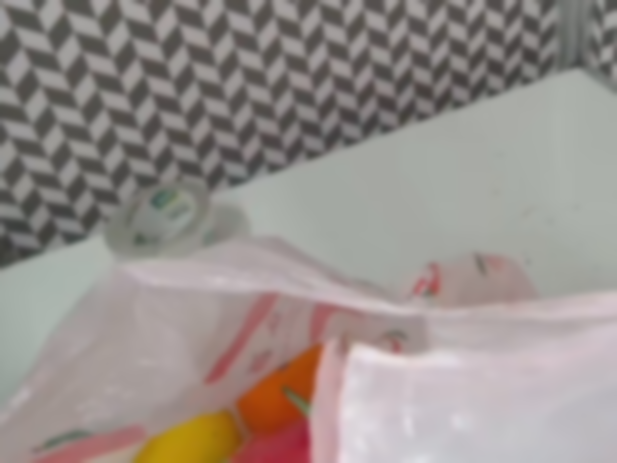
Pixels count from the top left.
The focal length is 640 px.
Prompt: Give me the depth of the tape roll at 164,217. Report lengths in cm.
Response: 63.6

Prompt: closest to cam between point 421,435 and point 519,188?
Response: point 421,435

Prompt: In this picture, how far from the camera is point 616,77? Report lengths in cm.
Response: 72.8

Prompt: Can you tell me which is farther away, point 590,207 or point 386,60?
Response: point 386,60

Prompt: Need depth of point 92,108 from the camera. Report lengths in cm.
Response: 68.2

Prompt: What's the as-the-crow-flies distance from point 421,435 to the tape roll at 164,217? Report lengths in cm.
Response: 59.5

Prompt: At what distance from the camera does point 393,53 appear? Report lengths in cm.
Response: 73.4

